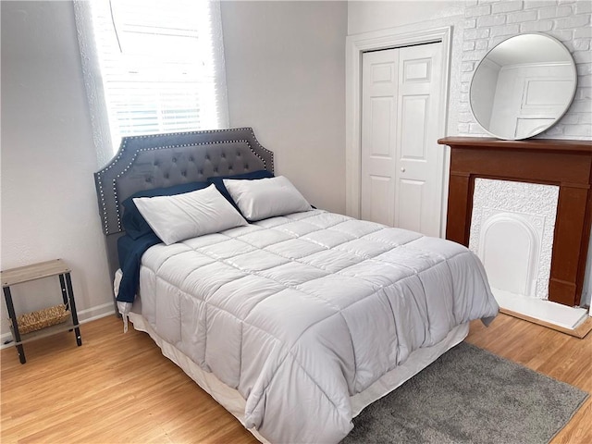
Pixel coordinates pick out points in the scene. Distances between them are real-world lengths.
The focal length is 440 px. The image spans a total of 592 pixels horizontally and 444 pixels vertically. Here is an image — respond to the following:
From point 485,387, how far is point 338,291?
1015mm

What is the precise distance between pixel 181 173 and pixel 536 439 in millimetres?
2791

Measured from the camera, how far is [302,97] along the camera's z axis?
4.18 metres

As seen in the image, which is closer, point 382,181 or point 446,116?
point 446,116

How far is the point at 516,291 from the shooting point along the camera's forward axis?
10.9 ft

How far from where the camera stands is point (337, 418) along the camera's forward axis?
1.66m

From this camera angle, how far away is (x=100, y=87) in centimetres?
301

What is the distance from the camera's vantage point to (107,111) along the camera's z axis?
308 centimetres

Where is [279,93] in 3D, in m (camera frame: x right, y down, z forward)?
(-0.15, -1.17, 4.02)

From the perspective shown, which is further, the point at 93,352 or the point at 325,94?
the point at 325,94

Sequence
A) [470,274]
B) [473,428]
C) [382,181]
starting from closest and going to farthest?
[473,428] → [470,274] → [382,181]

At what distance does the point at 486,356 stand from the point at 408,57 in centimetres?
265

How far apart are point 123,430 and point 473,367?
1.86 m

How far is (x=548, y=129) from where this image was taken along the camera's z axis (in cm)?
303

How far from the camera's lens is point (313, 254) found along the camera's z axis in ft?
8.19

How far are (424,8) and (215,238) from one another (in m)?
2.62

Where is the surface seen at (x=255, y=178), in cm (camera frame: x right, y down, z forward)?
(-33, -37, 365)

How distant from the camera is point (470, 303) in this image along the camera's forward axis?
98.4 inches

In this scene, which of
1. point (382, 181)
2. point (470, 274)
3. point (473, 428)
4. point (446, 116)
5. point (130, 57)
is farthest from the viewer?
point (382, 181)

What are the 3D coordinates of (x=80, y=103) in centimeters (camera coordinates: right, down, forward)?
(-145, -80, 296)

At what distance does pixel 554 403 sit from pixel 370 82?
3167 millimetres

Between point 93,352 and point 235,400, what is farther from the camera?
point 93,352

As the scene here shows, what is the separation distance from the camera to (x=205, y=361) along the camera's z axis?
2170mm
